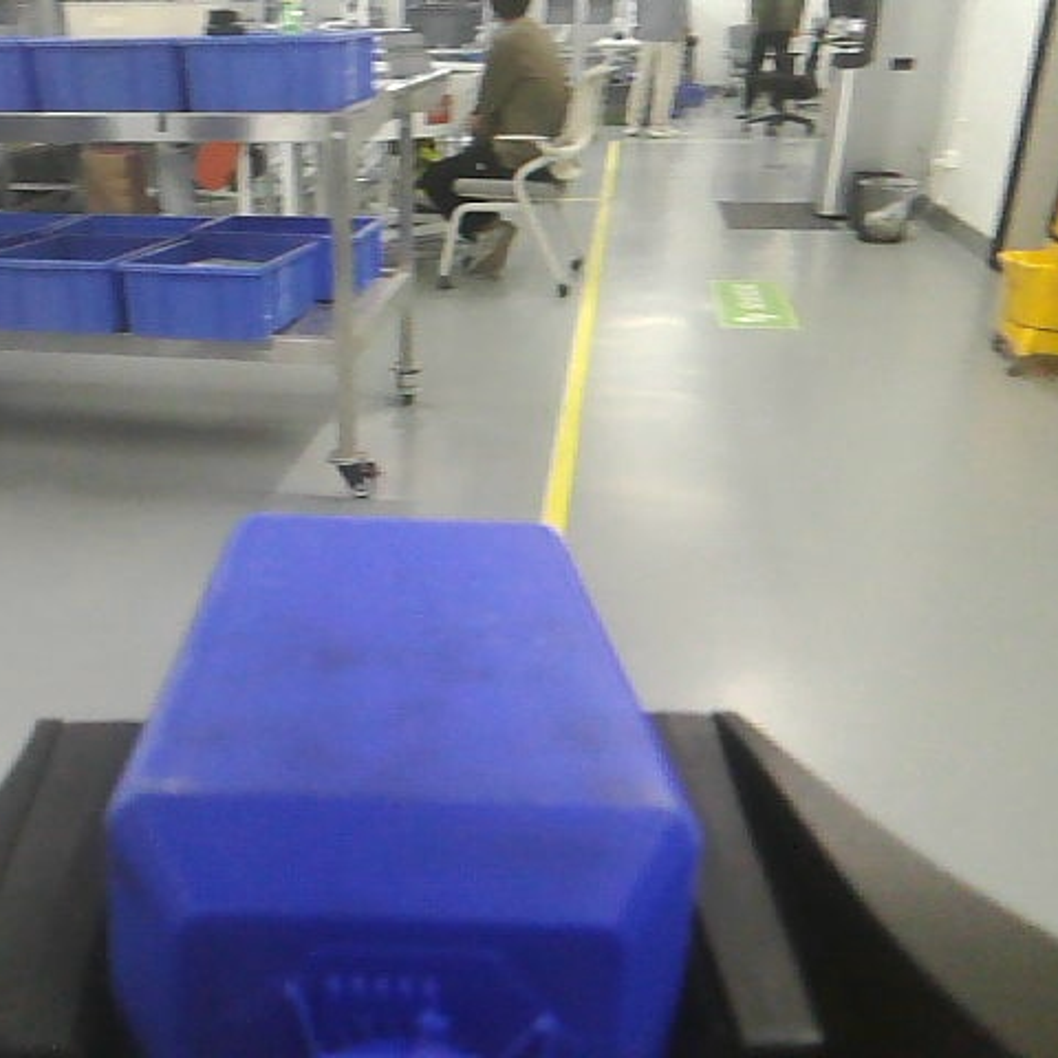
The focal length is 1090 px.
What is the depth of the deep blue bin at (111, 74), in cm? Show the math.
Physical size ≈ 31.0 cm
Edges: (36, 74), (181, 74)
Apparent size = 181 − 36 = 145 px
Distance from the camera = focal length × physical size / apparent size = 1090 × 31.0 / 145 = 233.0 cm
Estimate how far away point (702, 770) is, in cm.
9.9
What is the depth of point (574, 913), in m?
0.068
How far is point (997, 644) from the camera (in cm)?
192.7
